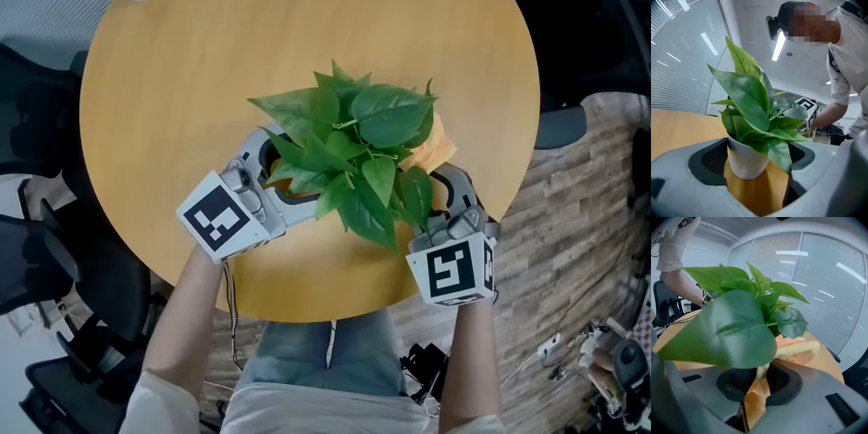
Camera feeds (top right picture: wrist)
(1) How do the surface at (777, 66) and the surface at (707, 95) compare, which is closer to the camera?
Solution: the surface at (707, 95)
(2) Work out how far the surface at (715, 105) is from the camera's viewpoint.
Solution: 1238 mm
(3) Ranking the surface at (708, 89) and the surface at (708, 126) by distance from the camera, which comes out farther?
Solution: the surface at (708, 89)
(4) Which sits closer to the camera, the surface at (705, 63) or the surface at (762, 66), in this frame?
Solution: the surface at (705, 63)
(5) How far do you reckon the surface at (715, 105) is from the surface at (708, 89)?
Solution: 443 mm
